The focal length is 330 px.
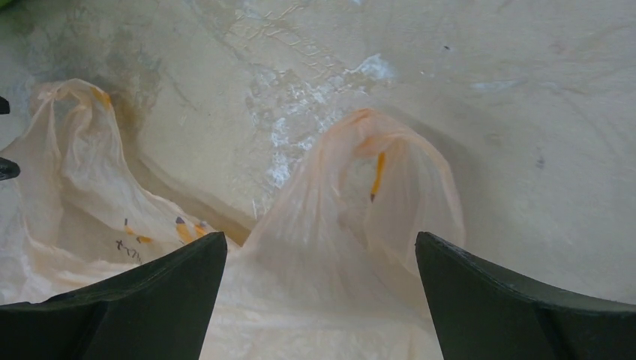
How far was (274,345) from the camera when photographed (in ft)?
0.857

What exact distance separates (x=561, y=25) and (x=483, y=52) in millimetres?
39

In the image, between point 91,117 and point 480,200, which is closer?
point 480,200

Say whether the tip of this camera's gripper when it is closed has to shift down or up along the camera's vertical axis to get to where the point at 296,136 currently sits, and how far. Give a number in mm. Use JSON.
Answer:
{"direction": "up", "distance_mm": 61}

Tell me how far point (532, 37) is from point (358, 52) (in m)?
0.099

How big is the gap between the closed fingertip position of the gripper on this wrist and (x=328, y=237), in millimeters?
81

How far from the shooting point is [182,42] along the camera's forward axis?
265 mm

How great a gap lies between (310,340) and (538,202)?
7.29 inches

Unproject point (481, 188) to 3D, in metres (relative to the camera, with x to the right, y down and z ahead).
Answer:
(0.096, 0.003, 0.197)

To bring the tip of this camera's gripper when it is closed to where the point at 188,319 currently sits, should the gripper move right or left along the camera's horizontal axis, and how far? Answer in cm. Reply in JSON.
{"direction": "left", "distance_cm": 4.3}

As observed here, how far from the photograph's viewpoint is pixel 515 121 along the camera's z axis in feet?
0.610

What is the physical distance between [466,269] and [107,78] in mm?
343

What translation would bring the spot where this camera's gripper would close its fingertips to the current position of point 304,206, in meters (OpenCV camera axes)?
(-0.012, -0.011, 0.082)

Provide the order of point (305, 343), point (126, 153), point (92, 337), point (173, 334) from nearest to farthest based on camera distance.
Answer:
point (92, 337)
point (173, 334)
point (305, 343)
point (126, 153)

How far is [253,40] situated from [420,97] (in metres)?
0.130

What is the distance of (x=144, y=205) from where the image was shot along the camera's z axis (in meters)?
0.270

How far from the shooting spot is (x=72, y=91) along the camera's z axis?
11.22 inches

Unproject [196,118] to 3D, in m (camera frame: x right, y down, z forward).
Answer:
(-0.106, -0.055, 0.270)

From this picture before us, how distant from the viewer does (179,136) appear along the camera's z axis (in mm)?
279

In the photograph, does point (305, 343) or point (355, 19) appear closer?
point (355, 19)

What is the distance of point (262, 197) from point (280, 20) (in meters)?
0.131

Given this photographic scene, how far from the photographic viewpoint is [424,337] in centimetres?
22.1

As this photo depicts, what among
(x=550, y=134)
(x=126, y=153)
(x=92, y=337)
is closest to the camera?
(x=92, y=337)

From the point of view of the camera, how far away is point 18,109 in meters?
0.360

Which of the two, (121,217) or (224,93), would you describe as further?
(121,217)

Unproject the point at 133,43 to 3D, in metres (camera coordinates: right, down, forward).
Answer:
(-0.169, -0.125, 0.285)

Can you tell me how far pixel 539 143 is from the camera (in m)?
0.183
